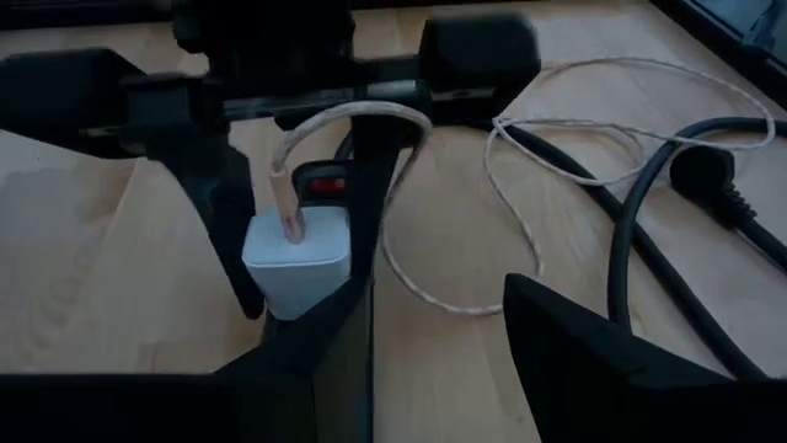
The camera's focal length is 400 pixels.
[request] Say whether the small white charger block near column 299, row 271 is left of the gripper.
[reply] yes
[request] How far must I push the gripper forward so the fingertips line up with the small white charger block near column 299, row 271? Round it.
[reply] ~0.05 m
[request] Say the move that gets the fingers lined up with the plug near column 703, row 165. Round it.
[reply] right 0.19 m, up 0.00 m
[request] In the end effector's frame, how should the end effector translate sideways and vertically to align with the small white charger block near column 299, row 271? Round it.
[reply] left 0.05 m, down 0.02 m
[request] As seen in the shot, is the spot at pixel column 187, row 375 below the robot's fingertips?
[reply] yes
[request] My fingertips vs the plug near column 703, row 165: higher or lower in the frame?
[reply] lower
